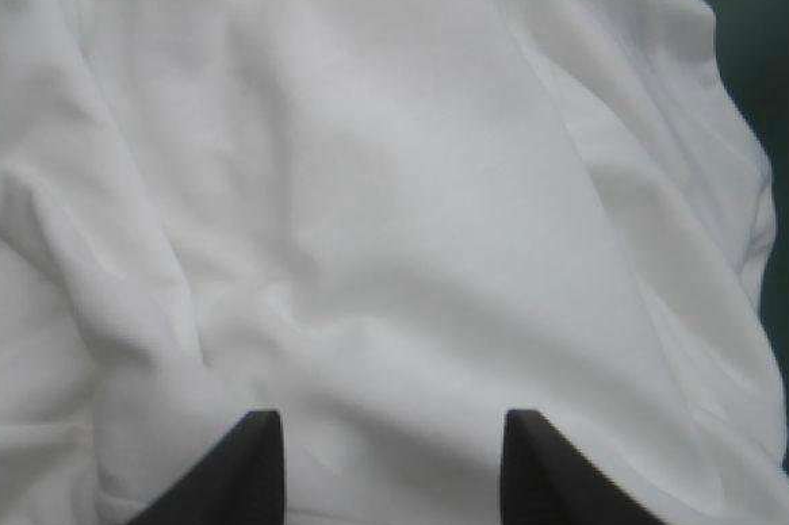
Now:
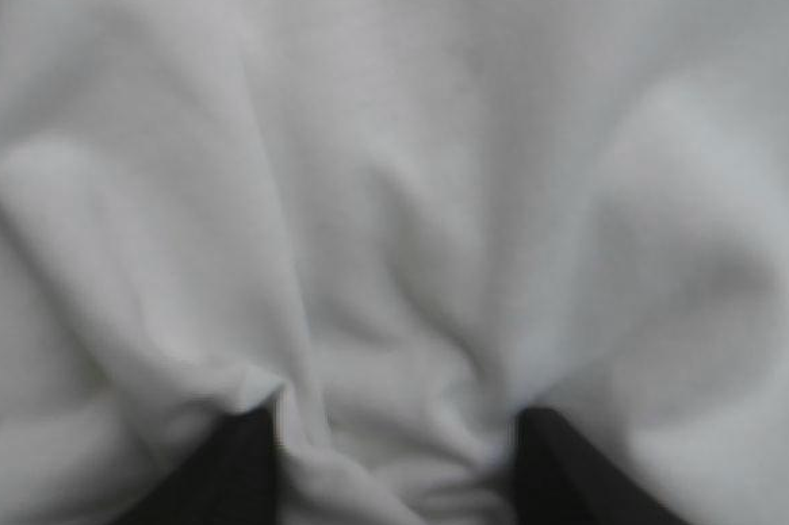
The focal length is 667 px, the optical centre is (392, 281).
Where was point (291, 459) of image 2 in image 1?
[191, 362]
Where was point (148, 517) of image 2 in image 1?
on the gripper
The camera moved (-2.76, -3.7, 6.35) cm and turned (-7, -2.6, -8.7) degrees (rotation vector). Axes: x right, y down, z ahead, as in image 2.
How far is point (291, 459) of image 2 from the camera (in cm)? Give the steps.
Match in image 1: (191, 362)
Lens distortion: small
With the camera's turn undone = (191, 362) rotated by (7, 2.6, 8.7) degrees = (221, 251)
Parallax in y = 251 - 459 = -208 px
Pixels from centre = 251 - 281 = -30 px
Depth = (focal length * move down - pixels from centre * move ahead) / parallax = (667 * (-3.7) - (-30) * 6.35) / (-208) = (-2467.9 - (-190.5)) / (-208) = -2277.4 / (-208) = 10.9 cm
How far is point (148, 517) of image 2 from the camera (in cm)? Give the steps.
Match in image 1: it moves with the camera, so can't triangulate
Depth by eye ≈ 8.2 cm
